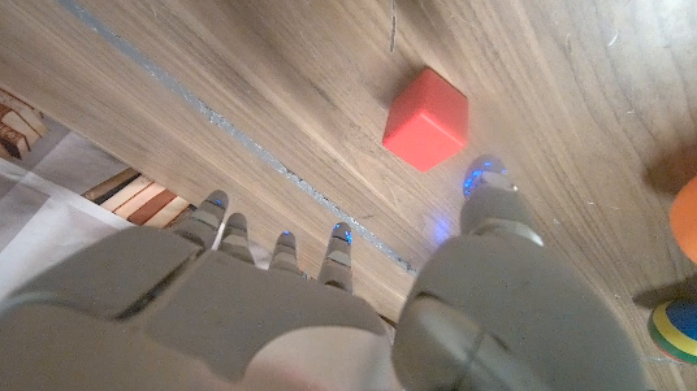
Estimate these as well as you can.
> Roughly how far is the surface at <86, 185> from the surface at <61, 12> in the actual scene?
(A) 25 centimeters
(B) 89 centimeters
(C) 47 centimeters
(D) 13 centimeters
A
> The surface at <234, 7> — depth?
(A) 20 centimeters
(B) 40 centimeters
(C) 167 centimeters
(D) 82 centimeters
A
> In terms of depth, which comes first from the camera: the surface at <86, 185> or the surface at <420, 7>?
(A) the surface at <420, 7>
(B) the surface at <86, 185>
A
